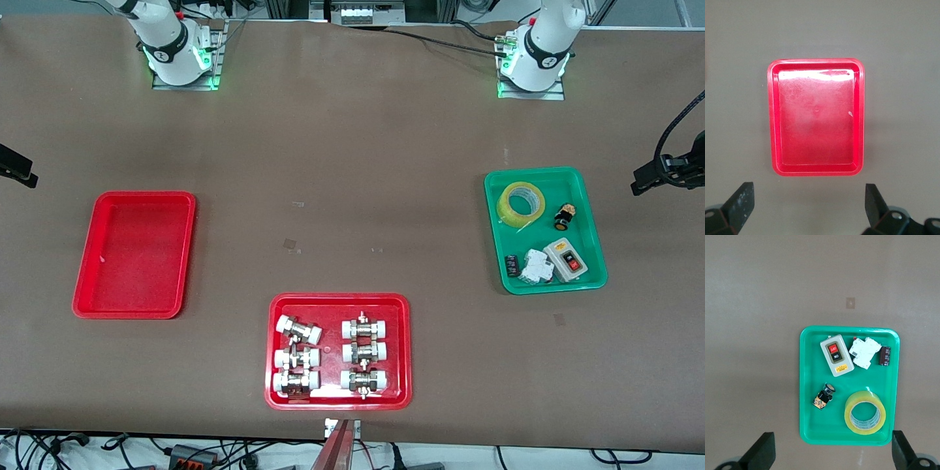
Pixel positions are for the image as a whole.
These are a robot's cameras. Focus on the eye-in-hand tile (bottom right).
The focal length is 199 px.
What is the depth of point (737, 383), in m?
0.559
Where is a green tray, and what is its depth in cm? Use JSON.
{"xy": [807, 388], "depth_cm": 54.6}
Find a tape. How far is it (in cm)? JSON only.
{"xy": [865, 412], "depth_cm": 57.7}
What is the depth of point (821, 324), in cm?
53.8
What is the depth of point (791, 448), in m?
0.590
